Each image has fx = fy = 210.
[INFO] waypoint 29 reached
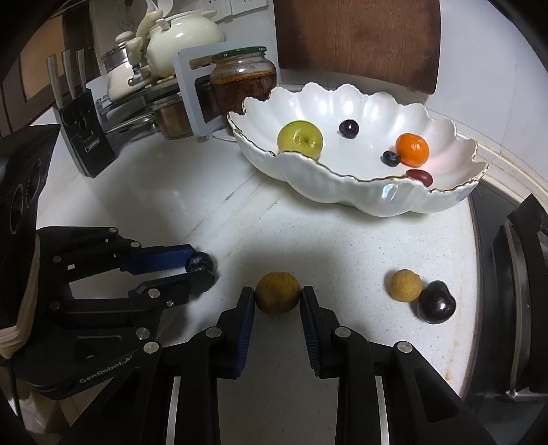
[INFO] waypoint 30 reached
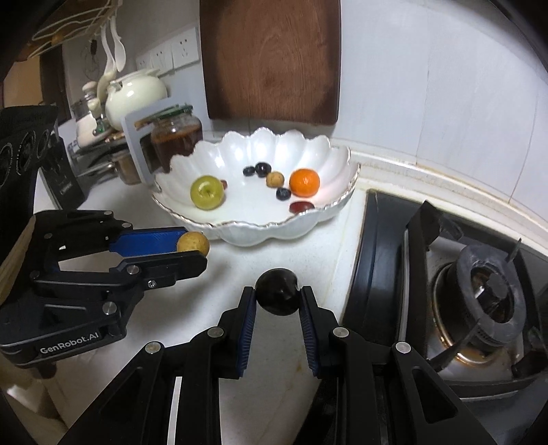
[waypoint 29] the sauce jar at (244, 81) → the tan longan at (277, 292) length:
27.2 centimeters.
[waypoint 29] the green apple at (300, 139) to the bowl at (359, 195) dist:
10.0 centimeters.
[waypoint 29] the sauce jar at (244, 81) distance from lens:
22.9 centimeters.
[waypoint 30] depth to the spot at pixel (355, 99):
28.5 centimeters.
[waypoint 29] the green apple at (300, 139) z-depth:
19.2 centimeters.
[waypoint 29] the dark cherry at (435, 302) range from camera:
9.9 centimeters.
